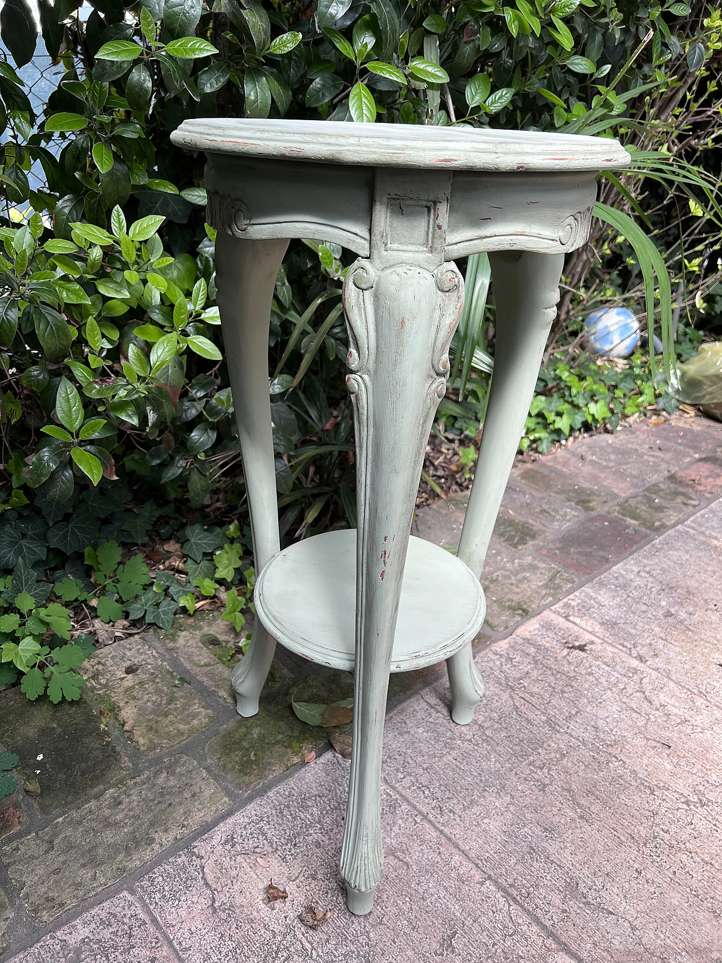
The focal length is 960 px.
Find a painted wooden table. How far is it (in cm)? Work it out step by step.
Location: (391, 385)
Edges: (351, 905), (403, 125)
Apparent span = √((403 − 351)² + (905 − 125)²) = 782 px
Actual span ≈ 76.1 cm
Distance = focal length × actual span ÷ apparent span = 960 × 76.1 ÷ 782 = 93.4 cm
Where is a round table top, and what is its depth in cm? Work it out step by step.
Location: (397, 144)
Edges: (170, 137), (629, 156)
Apparent span = √((629 − 170)² + (156 − 137)²) = 459 px
Actual span ≈ 40.3 cm
Distance = focal length × actual span ÷ apparent span = 960 × 40.3 ÷ 459 = 84.3 cm
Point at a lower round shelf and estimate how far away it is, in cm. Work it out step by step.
Location: (329, 602)
Edges: (256, 594), (483, 611)
Apparent span = √((483 − 256)² + (611 − 594)²) = 228 px
Actual span ≈ 28.7 cm
Distance = focal length × actual span ÷ apparent span = 960 × 28.7 ÷ 228 = 120.8 cm
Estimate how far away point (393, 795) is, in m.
1.217
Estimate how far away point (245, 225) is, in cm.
91.6
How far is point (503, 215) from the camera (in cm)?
88.3
